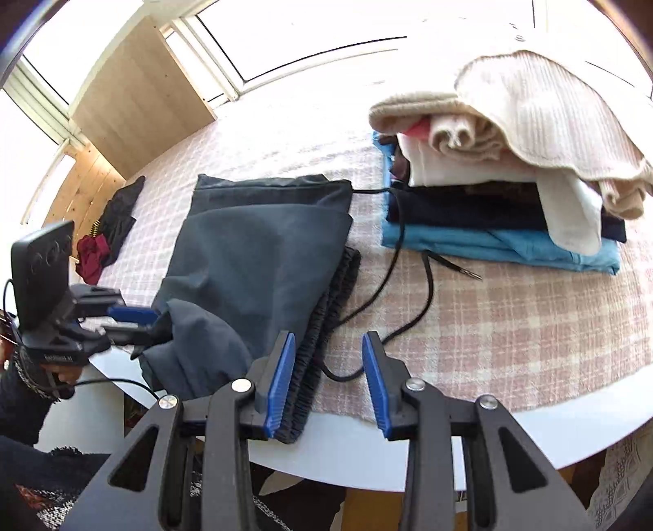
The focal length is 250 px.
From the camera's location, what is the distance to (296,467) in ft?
0.585

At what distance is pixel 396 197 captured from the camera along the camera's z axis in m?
0.205

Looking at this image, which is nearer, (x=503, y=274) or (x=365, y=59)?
(x=503, y=274)

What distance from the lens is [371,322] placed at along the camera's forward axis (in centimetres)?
21.2

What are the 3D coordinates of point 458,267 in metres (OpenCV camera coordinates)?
(0.116, -0.002, 0.200)

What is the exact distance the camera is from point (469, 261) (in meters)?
0.201

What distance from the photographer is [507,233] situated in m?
0.166

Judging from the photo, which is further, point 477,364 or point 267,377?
point 477,364

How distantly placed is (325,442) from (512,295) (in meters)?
0.207

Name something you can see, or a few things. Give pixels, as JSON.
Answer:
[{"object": "fabric", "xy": [253, 262]}]

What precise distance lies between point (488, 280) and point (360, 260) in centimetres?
12.2

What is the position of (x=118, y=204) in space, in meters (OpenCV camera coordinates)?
(-0.585, -0.184, 0.507)

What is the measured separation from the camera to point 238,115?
1.643ft

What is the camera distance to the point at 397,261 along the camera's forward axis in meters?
0.228

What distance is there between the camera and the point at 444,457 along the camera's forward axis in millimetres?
44

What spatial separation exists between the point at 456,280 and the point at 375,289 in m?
0.074

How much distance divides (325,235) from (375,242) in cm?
6.3

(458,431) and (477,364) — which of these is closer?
(458,431)
